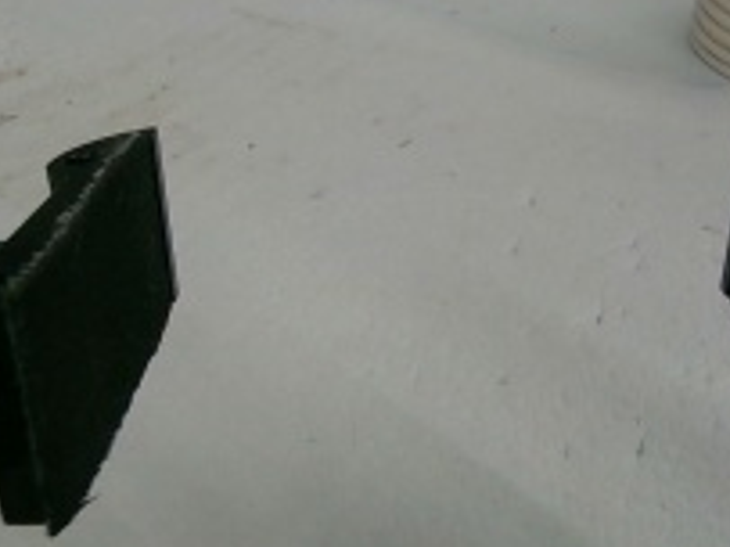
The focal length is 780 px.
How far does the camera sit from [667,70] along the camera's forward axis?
24.6cm

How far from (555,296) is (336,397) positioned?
55mm

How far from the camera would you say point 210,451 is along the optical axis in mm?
151

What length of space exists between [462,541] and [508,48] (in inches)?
7.05

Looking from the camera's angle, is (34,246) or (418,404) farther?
(418,404)

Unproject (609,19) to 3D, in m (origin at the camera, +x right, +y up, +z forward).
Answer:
(0.088, 0.091, 0.273)

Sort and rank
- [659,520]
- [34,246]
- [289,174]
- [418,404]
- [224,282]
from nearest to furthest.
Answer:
1. [34,246]
2. [659,520]
3. [418,404]
4. [224,282]
5. [289,174]

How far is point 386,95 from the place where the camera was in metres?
0.242

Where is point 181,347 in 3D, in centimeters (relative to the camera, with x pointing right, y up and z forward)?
(-3.9, -1.6, 17.0)

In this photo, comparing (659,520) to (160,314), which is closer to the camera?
(160,314)

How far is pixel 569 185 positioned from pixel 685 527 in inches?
3.82

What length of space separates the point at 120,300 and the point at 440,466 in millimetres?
74

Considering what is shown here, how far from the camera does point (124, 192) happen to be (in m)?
0.098

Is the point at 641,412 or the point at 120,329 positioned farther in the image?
the point at 641,412

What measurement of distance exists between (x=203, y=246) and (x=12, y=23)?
0.165 metres

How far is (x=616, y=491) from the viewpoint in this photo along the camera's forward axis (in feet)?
0.460

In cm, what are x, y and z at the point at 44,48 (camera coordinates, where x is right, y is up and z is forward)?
(-11.5, 8.1, 27.9)

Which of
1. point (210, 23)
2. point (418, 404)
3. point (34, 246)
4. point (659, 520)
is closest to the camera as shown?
point (34, 246)

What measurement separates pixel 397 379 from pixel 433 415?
1.1cm

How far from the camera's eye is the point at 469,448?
5.85 inches

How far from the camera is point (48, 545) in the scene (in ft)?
0.455

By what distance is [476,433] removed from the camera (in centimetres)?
15.1

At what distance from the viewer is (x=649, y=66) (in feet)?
0.813
